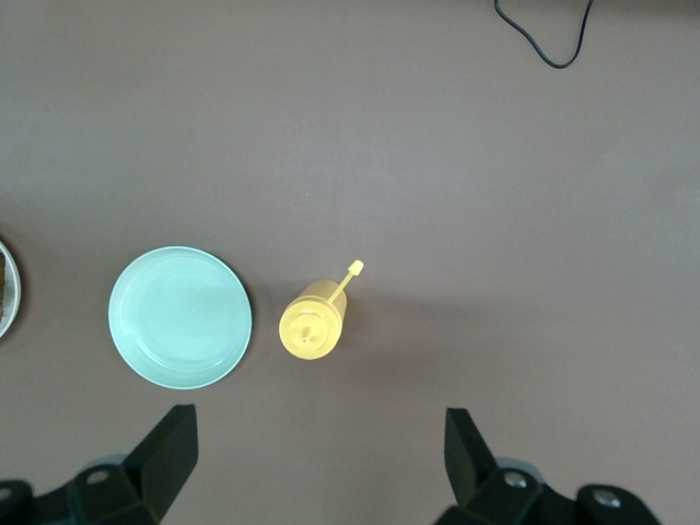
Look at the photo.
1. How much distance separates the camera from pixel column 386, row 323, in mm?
591 mm.
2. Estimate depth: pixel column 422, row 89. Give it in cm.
56.1 cm.
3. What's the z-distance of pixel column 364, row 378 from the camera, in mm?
599 mm.
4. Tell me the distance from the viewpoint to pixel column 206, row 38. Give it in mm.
563 mm.
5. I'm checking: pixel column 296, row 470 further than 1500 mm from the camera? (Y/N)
N.
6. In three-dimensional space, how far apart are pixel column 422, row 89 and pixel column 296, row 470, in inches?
22.3 in.
